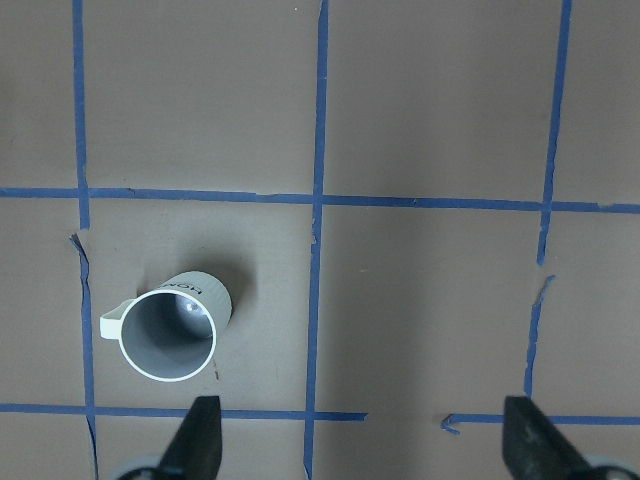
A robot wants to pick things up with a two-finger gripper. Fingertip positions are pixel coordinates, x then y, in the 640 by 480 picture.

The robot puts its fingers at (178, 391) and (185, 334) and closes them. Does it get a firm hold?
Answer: Yes

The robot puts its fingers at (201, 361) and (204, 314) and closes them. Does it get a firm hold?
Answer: No

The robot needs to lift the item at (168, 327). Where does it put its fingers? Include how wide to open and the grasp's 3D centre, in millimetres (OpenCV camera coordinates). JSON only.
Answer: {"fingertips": [[182, 391], [186, 334]], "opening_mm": 57, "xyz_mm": [-130, 115, 438]}

